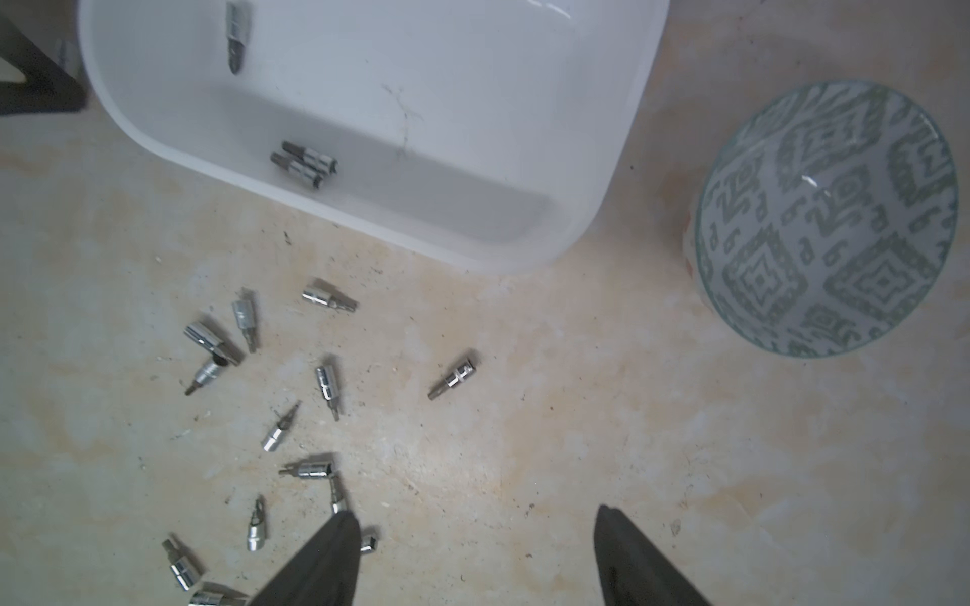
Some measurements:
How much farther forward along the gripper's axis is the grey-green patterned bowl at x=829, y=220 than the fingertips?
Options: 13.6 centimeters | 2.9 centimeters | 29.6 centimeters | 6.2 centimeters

13.6 centimeters

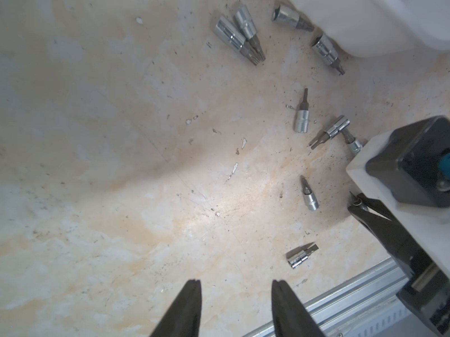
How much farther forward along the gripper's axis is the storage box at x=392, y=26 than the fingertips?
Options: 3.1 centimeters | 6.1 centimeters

6.1 centimeters

